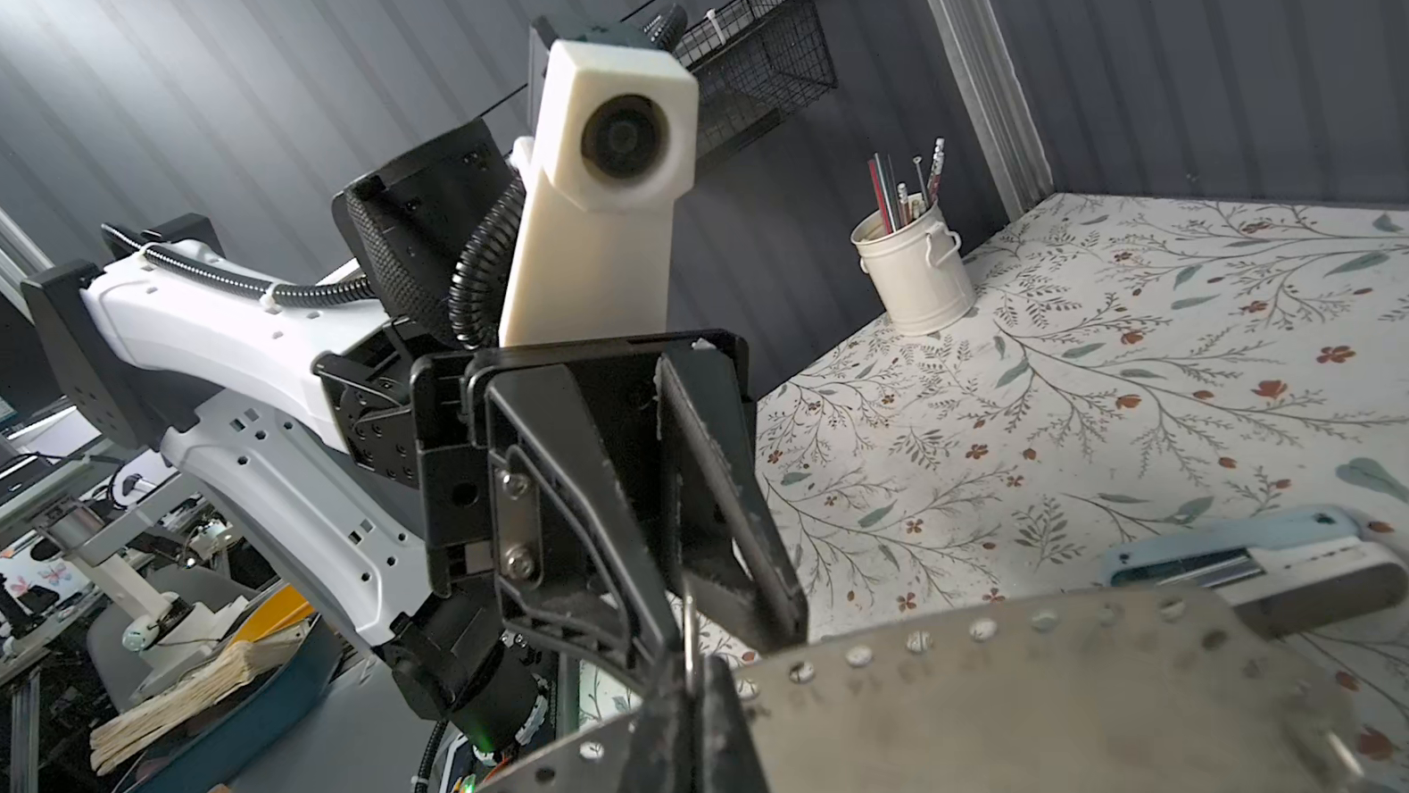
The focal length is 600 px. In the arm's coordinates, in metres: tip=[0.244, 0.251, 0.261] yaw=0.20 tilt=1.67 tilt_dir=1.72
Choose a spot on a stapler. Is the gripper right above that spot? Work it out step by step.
Stapler: pixel (1260, 565)
Spot straight below the gripper: below the image
Offset right in the image: about 0.179 m
Offset up in the image: about 0.153 m
Image right, in the arm's axes = (cos(yaw), sin(yaw)) = (cos(0.20), sin(0.20)) = (0.980, 0.199)
Image up, in the arm's axes = (-sin(yaw), cos(yaw)) = (-0.199, 0.980)
Move = offset right * image right + offset up * image up = 0.179 * (0.980, 0.199) + 0.153 * (-0.199, 0.980) = (0.145, 0.186) m
Goal = tip + move = (0.244, 0.251) + (0.145, 0.186) = (0.389, 0.437) m
Distance to move = sqrt(0.145^2 + 0.186^2) = 0.236 m
Lined up (within 0.02 m)? 0.236 >= 0.02, so no
